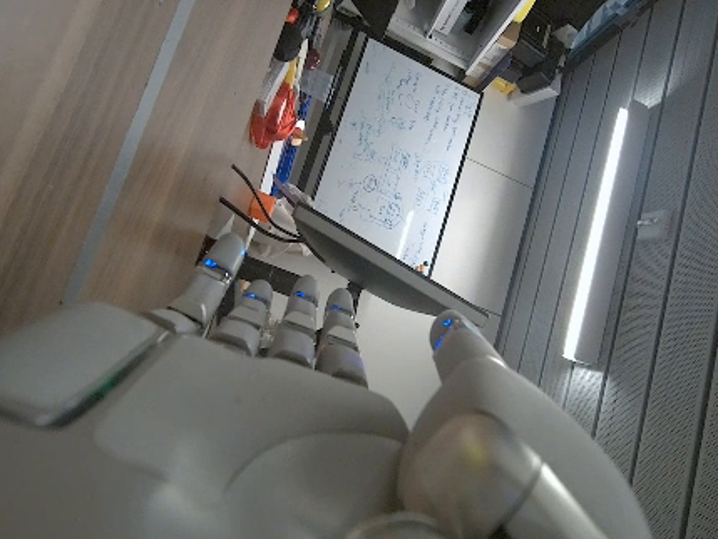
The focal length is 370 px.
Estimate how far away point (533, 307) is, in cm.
223.9
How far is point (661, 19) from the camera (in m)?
2.01
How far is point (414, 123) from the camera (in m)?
2.21
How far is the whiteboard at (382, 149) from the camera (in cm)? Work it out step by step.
True span ≈ 75.9 cm
Edge pixels: (335, 134), (457, 175)
Apparent span = √((457 - 335)² + (175 - 134)²) = 129 px
Distance from the camera = focal length · true span / apparent span = 370 · 75.9 / 129 = 217.7 cm
